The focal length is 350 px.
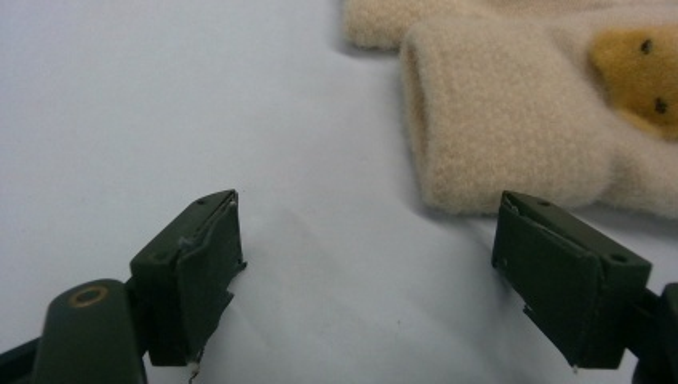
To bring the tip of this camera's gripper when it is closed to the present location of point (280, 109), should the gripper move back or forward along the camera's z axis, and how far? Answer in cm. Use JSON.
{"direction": "forward", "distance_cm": 2.1}

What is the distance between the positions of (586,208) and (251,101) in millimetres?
125

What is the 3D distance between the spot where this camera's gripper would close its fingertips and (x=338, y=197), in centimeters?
1.0

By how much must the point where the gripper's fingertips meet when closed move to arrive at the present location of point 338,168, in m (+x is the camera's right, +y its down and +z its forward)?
(-0.009, -0.014, 0.008)

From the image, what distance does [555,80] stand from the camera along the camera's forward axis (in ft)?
0.359

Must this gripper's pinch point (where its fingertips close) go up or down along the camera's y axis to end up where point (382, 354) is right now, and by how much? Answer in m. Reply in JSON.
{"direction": "down", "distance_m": 0.037}

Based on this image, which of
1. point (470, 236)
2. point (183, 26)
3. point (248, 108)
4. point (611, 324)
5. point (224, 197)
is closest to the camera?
point (611, 324)

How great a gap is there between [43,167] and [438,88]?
13.6cm

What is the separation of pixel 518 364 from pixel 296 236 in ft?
0.232

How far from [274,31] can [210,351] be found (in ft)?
0.430

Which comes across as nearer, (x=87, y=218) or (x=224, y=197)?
(x=224, y=197)

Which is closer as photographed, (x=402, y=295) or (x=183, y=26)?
(x=402, y=295)

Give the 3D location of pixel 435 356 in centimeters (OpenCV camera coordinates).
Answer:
(2.6, 4.4, 9.2)

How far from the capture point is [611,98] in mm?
119

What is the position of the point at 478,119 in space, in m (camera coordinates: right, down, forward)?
(0.042, -0.022, 0.104)

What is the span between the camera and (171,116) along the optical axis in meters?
0.131

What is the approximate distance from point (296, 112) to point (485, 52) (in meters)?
0.069

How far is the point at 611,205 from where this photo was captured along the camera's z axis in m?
0.106

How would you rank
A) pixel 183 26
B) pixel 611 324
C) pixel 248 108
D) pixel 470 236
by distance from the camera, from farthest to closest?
pixel 183 26, pixel 248 108, pixel 470 236, pixel 611 324

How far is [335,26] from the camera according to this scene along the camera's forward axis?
15.8cm

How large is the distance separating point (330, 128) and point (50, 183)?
97 mm

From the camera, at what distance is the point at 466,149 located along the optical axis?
101mm

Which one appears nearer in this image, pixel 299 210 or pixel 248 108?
pixel 299 210

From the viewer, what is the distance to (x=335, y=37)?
15.4 cm

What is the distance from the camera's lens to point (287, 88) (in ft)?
0.454

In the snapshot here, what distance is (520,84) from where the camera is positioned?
108 mm

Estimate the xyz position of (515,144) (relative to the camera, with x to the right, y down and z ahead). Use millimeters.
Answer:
(51, -14, 100)
